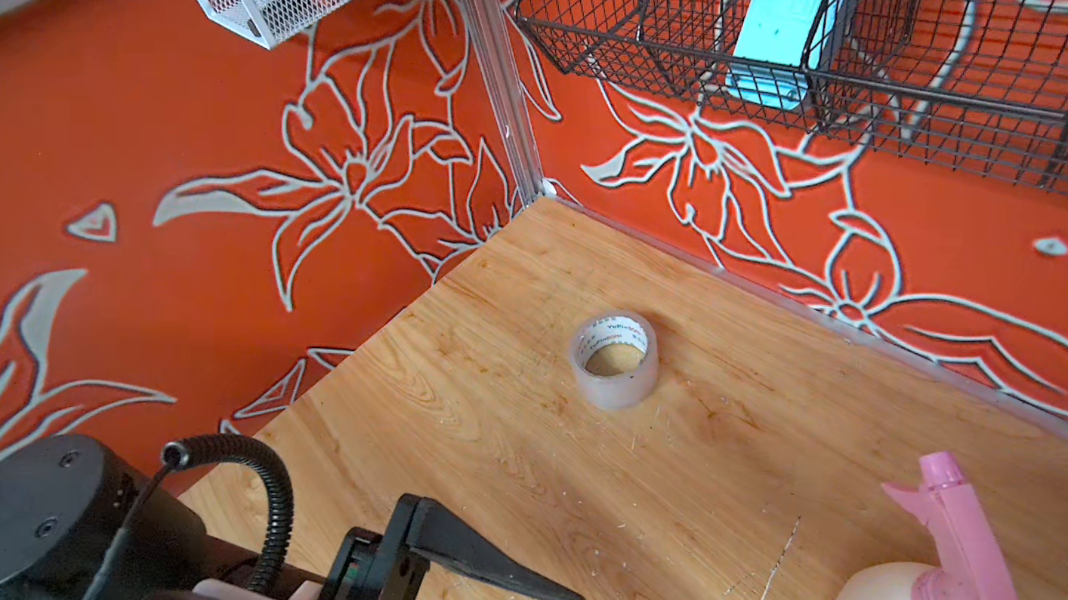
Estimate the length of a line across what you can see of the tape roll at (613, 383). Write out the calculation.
True span ≈ 10.2 cm
Opposite edges: (604, 315), (627, 406)
Apparent span = √((627 - 604)² + (406 - 315)²) = 94 px
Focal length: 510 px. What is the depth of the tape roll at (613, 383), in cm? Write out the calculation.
Depth = focal length · true span / apparent span = 510 · 10.2 / 94 = 55.3 cm
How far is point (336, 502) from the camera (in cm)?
55.4
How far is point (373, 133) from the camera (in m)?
0.636
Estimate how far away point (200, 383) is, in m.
0.624
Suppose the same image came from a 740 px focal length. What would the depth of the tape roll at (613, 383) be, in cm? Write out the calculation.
Depth = focal length · true span / apparent span = 740 · 10.2 / 94 = 80.3 cm
